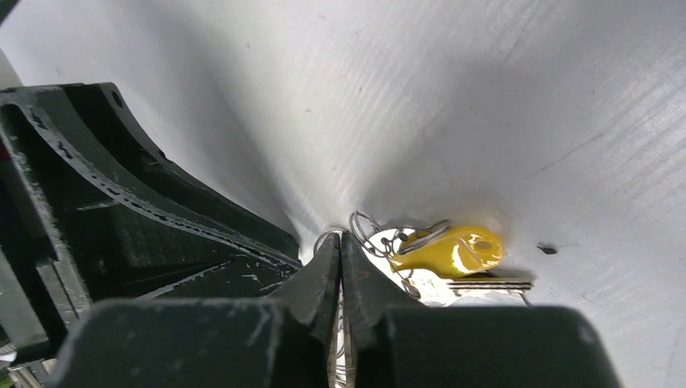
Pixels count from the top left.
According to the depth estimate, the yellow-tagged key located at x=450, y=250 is 13 centimeters from the camera.
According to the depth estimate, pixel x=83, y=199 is 12 centimeters from the camera.
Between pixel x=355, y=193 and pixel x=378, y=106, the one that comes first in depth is pixel x=378, y=106.
